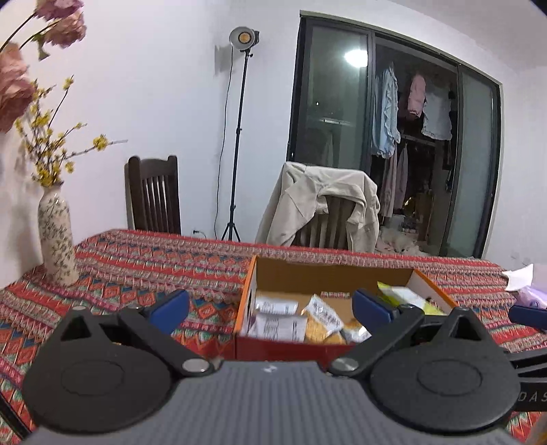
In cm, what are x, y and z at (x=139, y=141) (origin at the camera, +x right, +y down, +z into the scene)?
(-48.8, -32.1, 81.9)

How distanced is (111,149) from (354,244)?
1.143m

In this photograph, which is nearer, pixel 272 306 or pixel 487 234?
pixel 272 306

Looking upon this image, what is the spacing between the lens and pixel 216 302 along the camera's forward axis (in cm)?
41.6

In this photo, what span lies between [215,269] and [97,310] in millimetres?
267

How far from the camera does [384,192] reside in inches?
121.72

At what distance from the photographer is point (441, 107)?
2393 mm

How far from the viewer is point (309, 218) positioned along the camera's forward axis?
122.8 centimetres

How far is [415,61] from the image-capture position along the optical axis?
78.78 inches

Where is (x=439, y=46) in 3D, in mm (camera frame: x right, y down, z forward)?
(1639, -1774, 1601)

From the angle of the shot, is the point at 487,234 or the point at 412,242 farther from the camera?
the point at 412,242

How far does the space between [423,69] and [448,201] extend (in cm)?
176.9

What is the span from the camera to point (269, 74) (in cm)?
170.2

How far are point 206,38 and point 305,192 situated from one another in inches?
45.85

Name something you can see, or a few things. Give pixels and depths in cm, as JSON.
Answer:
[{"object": "beige jacket", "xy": [321, 209], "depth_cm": 123.7}, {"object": "light stand", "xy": [237, 137], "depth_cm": 175.3}, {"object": "flowered vase", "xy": [56, 236], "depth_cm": 33.5}, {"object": "open cardboard box", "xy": [328, 274], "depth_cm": 46.3}, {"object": "yellow-green pack", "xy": [403, 296], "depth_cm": 33.3}]

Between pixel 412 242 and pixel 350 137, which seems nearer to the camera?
pixel 350 137

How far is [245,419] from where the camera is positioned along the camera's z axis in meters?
0.041

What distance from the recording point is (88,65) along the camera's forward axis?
442 millimetres
